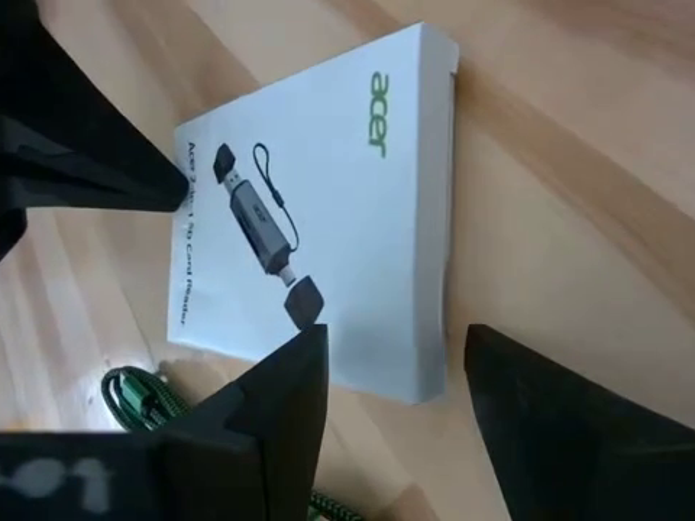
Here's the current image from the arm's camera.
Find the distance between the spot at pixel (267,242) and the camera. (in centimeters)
Its depth is about 14.5 cm.

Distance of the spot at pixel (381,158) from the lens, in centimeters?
Roughly 11.2 cm.

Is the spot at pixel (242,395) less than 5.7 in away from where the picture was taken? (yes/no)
Yes.

